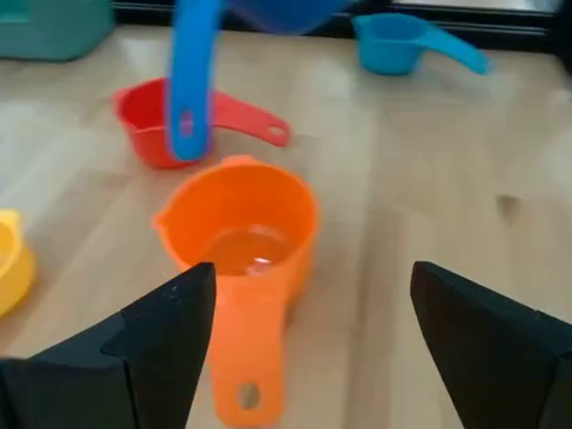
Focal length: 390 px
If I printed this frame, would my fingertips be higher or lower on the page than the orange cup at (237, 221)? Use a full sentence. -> The fingertips are lower in the frame.
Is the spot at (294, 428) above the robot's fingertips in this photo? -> No.
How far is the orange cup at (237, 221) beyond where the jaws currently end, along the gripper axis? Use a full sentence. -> Along the tool axis, the orange cup at (237, 221) sits beyond the tool tip by 13.4 cm.
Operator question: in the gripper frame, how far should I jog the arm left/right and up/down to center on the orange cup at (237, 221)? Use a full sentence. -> To line the gripper up with the orange cup at (237, 221) in its own frame, it should move 3.7 cm to the left and 3.0 cm down.
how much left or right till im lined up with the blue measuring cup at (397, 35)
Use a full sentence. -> The TCP must translate sideways to align with the blue measuring cup at (397, 35), by 11.2 cm to the right.
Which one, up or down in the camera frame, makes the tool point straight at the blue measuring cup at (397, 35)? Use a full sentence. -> In the wrist camera frame, the gripper points at the blue measuring cup at (397, 35) by going up.
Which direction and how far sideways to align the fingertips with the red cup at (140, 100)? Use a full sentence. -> The TCP must translate sideways to align with the red cup at (140, 100), by 12.6 cm to the left.
